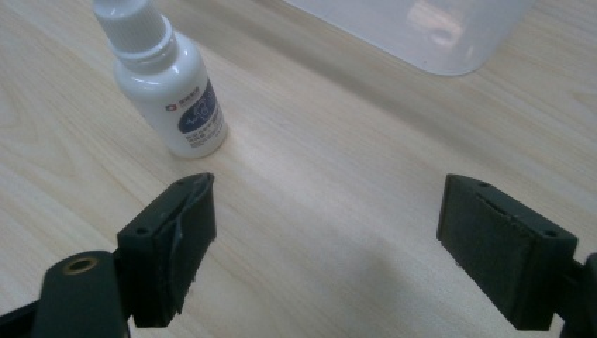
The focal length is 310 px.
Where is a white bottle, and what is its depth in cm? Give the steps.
Position in the image: (161, 73)
Opposite edges: (120, 88), (201, 59)
Size in pixels = √((201 − 120)² + (88 − 59)²) = 86 px
Actual size ≈ 2.9 cm
Distance from the camera = focal length × actual size ÷ size in pixels = 310 × 2.9 ÷ 86 = 10.5 cm
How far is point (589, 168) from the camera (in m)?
0.145
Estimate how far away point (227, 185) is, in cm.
14.3
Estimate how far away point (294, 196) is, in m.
0.140
